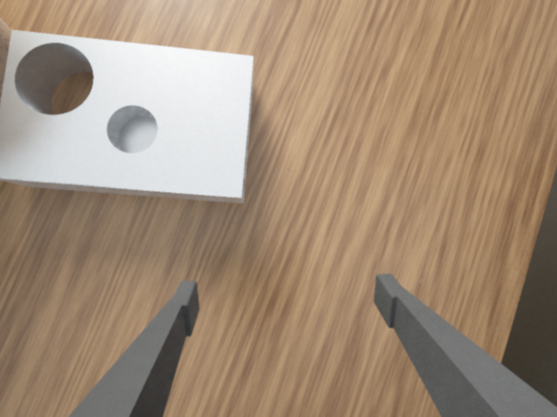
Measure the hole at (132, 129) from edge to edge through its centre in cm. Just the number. 3.1
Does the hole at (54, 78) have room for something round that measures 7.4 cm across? No.
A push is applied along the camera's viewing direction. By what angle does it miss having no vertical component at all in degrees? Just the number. 83
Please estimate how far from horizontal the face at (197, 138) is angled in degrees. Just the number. 0
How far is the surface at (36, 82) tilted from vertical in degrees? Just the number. 0
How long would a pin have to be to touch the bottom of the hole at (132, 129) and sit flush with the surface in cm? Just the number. 1.8
